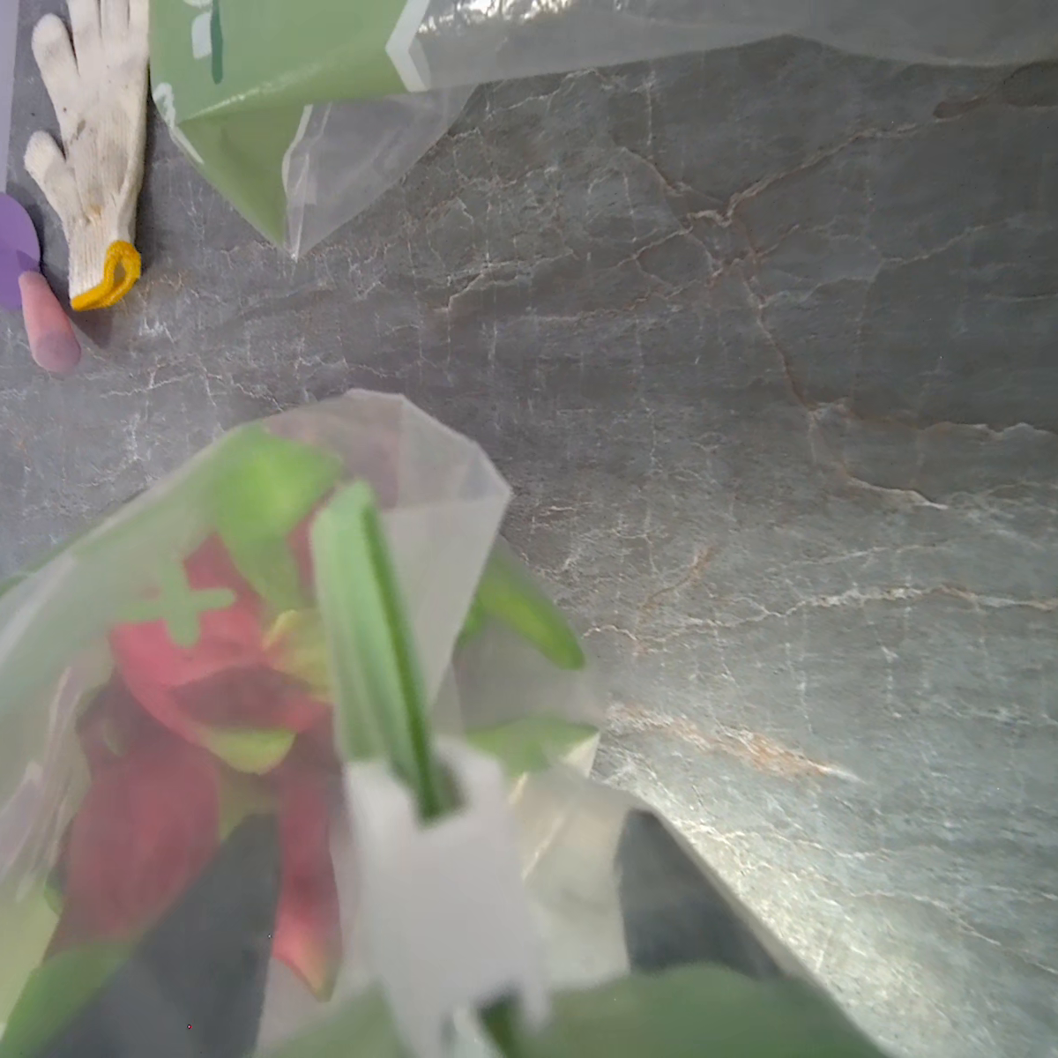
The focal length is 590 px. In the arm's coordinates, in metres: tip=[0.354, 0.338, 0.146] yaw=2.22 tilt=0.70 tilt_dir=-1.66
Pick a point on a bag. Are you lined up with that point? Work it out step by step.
Bag: pixel (307, 97)
Where the gripper would land if lowered vertically: (647, 666)
Gap right in the picture ~ -0.075 m
Gap up in the picture ~ 0.161 m
Picture right, in the arm's axes = (cos(yaw), sin(yaw)) = (cos(2.22), sin(2.22)) = (-0.605, 0.797)
Picture up, in the arm's axes = (-sin(yaw), cos(yaw)) = (-0.797, -0.605)
Move = gap right * picture right + gap up * picture up = -0.075 * (-0.605, 0.797) + 0.161 * (-0.797, -0.605) = (-0.083, -0.157) m
Goal = tip + move = (0.354, 0.338) + (-0.083, -0.157) = (0.271, 0.181) m
Distance to move = sqrt((-0.083)**2 + (-0.157)**2) = 0.178 m
Lined up (within 0.02 m)? 0.178 >= 0.02, so no
